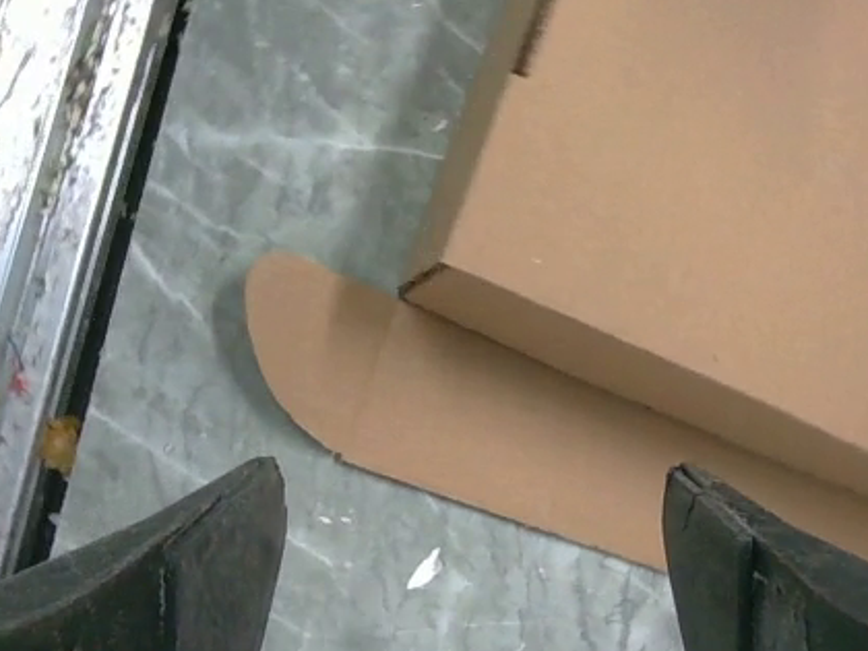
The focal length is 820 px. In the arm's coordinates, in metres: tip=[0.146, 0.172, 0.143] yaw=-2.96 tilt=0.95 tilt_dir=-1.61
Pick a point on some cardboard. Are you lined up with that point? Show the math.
Cardboard: at (786, 189)
Going straight down, the gripper lands at: (381, 441)
Error right in the image ≈ 0.123 m
Error up in the image ≈ 0.082 m
Image right, in the arm's axes = (cos(yaw), sin(yaw)) = (cos(-2.96), sin(-2.96)) = (-0.984, -0.181)
Image up, in the arm's axes = (-sin(yaw), cos(yaw)) = (0.181, -0.984)
Move = error right · image right + error up · image up = 0.123 · (-0.984, -0.181) + 0.082 · (0.181, -0.984) = (-0.106, -0.103) m
Target = tip + move = (0.146, 0.172) + (-0.106, -0.103) = (0.040, 0.069) m
Distance to move = √((-0.106)² + (-0.103)²) = 0.148 m
Lined up (within 0.02 m)? 0.148 ≥ 0.02, so no
